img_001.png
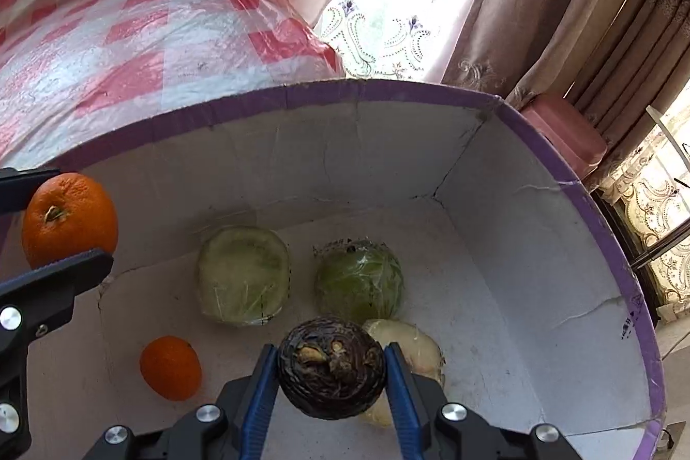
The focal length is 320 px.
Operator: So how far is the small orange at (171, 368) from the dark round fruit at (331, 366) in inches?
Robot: 3.9 inches
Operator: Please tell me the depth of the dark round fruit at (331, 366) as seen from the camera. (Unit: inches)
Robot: 4.0 inches
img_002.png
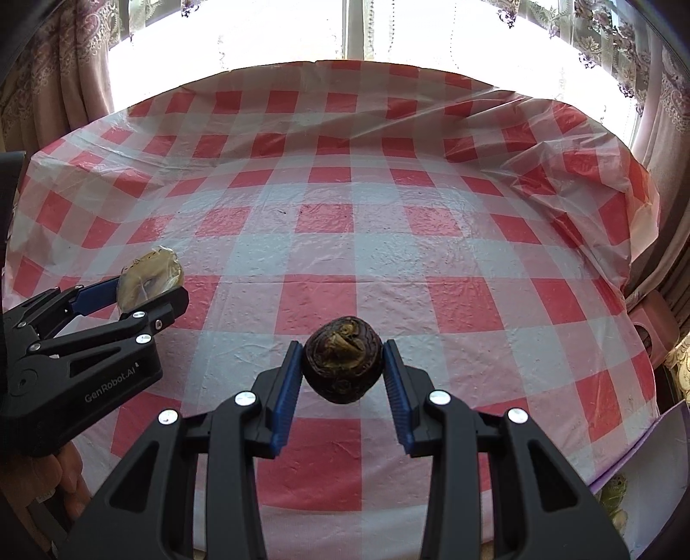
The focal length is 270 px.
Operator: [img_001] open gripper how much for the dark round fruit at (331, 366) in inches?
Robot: 1.5 inches
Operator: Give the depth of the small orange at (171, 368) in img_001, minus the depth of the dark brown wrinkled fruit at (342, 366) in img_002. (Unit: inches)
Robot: 1.7 inches
